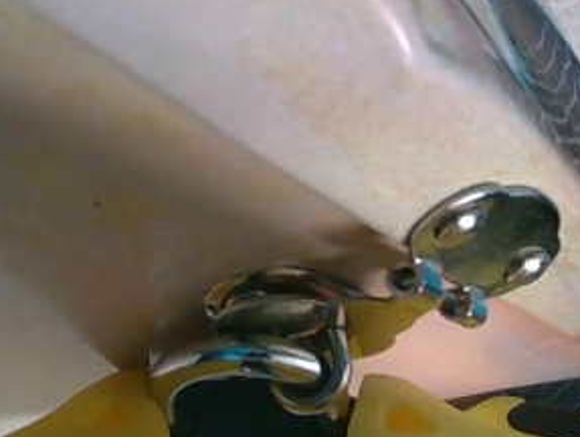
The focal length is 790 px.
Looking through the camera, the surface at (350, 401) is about 83mm away.
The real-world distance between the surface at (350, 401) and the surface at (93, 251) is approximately 32mm.
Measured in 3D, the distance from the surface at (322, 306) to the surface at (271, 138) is 24mm.
